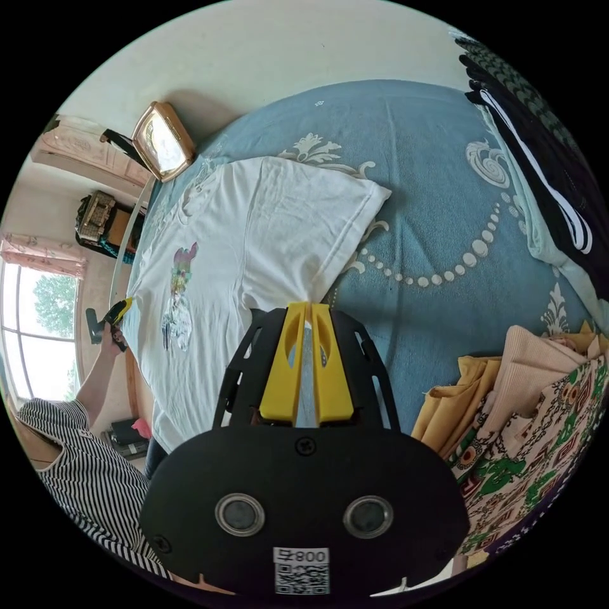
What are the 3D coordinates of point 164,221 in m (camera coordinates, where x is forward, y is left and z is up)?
(0.530, 0.585, 0.361)

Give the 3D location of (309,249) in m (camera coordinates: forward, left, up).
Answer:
(0.239, -0.003, 0.084)

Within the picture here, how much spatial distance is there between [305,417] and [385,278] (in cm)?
20.8

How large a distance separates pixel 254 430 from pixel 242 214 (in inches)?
14.20

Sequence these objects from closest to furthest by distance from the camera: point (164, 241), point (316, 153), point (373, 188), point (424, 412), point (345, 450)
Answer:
1. point (345, 450)
2. point (424, 412)
3. point (373, 188)
4. point (316, 153)
5. point (164, 241)

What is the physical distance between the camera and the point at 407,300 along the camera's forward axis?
0.594ft

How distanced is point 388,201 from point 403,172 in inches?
2.40

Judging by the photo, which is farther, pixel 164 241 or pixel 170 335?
pixel 164 241

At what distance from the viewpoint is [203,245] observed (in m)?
0.360

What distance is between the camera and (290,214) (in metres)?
0.261

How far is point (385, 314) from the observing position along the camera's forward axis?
0.190 meters

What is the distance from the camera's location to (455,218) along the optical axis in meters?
0.158

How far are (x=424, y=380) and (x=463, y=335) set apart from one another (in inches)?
2.62

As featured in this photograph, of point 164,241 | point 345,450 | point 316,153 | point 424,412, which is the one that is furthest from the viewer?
point 164,241

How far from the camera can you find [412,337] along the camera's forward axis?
175 millimetres

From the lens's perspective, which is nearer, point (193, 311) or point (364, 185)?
point (364, 185)

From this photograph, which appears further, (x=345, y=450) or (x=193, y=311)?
(x=193, y=311)

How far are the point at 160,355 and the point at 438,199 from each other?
0.732 m

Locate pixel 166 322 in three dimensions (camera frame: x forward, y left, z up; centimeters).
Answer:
(41.8, 40.9, -3.7)

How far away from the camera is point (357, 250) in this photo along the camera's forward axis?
21.4 centimetres

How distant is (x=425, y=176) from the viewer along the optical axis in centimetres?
17.4

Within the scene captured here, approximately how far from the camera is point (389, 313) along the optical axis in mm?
189

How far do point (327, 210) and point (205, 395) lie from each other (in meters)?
0.411
